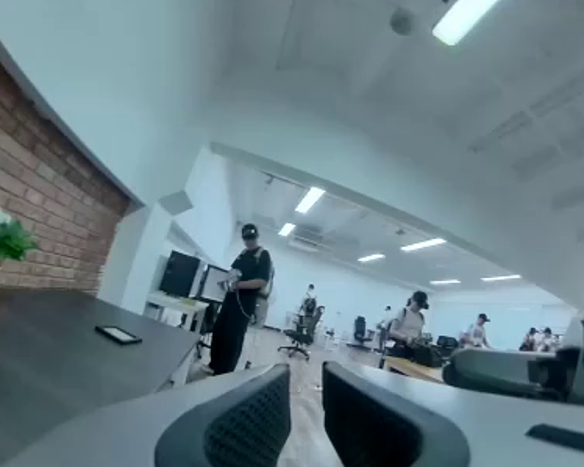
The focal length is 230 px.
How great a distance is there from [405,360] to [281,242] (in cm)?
360.3

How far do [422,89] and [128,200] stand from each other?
9.149 ft

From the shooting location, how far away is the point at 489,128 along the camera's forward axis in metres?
2.07

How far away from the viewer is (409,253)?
4784mm

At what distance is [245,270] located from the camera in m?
2.39

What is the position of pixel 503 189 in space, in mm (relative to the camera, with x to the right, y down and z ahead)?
(2903, -671, 2547)

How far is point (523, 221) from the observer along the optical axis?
2.58 m

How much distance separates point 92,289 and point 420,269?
17.859 ft

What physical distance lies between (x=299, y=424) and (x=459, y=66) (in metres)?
3.60

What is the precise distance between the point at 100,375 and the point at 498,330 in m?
6.01

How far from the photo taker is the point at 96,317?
837mm

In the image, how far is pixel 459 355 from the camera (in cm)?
16.5

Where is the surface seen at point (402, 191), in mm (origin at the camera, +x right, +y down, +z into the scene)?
(1070, -428, 2157)

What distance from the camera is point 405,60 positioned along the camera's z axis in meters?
1.77

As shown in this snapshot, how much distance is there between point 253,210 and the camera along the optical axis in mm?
5627

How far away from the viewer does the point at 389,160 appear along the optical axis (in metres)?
2.19

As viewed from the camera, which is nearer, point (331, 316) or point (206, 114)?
point (206, 114)

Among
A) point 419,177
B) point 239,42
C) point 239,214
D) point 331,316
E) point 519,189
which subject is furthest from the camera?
point 239,214

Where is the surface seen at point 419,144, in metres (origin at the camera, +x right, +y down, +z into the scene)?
(1.374, -1.001, 2.312)

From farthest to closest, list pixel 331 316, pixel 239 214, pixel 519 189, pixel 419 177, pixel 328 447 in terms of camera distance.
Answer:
pixel 239 214, pixel 331 316, pixel 519 189, pixel 419 177, pixel 328 447

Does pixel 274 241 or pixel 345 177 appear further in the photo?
pixel 274 241

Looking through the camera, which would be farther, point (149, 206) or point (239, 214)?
point (239, 214)

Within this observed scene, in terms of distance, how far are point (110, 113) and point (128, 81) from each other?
17.9cm
